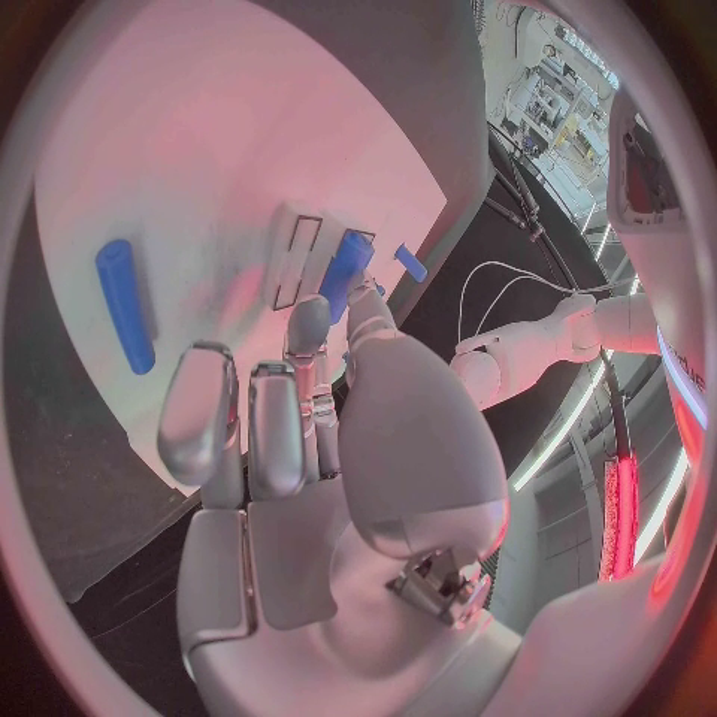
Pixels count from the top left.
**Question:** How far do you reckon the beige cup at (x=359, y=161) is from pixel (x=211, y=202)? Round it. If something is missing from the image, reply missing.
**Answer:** missing

**Question:** Please report the distance between the lens and the blue bar at (x=348, y=269). A rough figure will do. If something is missing from the image, reply missing.
**Answer:** 132 mm

**Question:** What depth does the camera see pixel (x=271, y=190) at? A rough figure will do.
**Answer:** 80 mm

**Question:** Need to know the nearer one: pixel (x=241, y=300) or pixel (x=223, y=215).
**Answer:** pixel (x=223, y=215)

